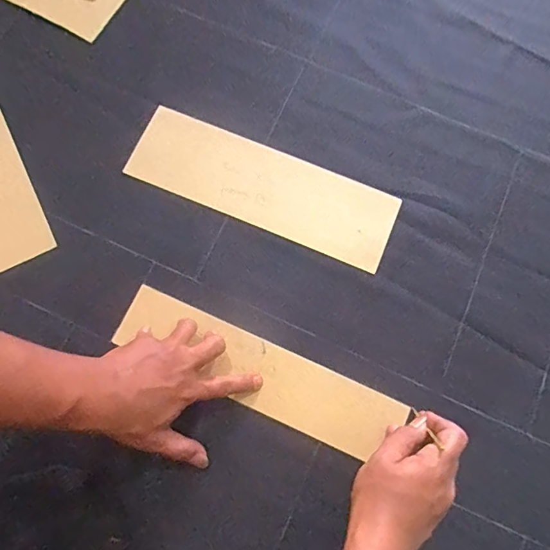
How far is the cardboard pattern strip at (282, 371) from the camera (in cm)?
48.7
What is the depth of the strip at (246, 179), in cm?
53.9
